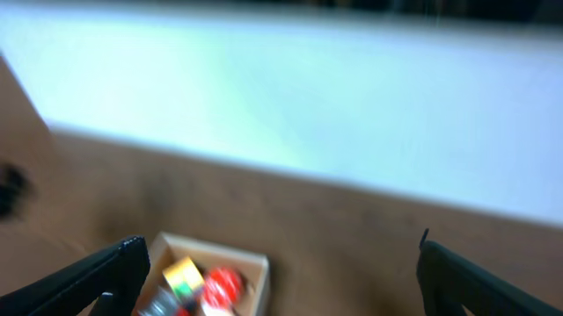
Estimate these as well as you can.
How far is the red ball at (223,289) from the end of the gripper fingers? Answer in a sentence. Answer: Distance is 39.8 cm.
